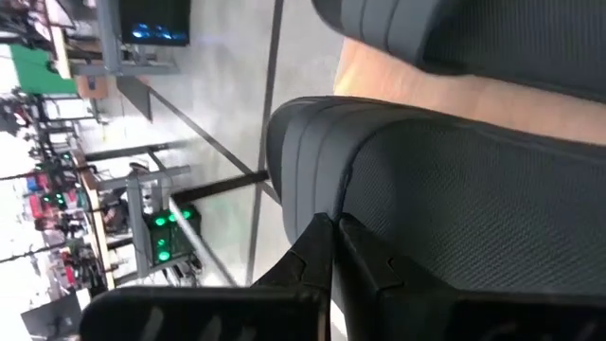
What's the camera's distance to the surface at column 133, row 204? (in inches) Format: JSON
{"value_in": 110.0}

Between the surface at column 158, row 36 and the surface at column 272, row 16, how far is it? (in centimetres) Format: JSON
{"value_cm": 116.6}

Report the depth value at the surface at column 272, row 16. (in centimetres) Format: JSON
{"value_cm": 168.1}

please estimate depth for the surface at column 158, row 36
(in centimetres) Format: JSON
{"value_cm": 233.8}

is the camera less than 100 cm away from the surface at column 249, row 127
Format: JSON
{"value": false}

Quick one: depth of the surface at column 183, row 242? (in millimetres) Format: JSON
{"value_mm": 3064}

